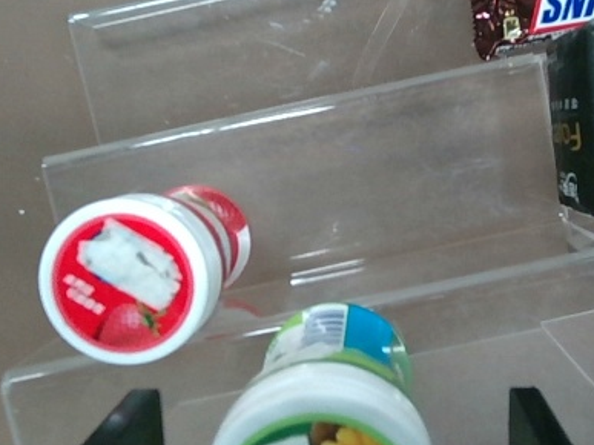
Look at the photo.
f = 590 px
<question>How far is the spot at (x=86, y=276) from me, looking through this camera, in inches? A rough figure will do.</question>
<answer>8 inches</answer>
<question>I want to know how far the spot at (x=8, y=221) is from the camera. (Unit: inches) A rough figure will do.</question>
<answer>15 inches</answer>
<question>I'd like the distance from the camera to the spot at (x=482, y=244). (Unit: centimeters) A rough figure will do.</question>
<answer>30 centimeters</answer>
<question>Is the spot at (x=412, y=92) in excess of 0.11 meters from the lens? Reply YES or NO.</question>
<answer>YES</answer>
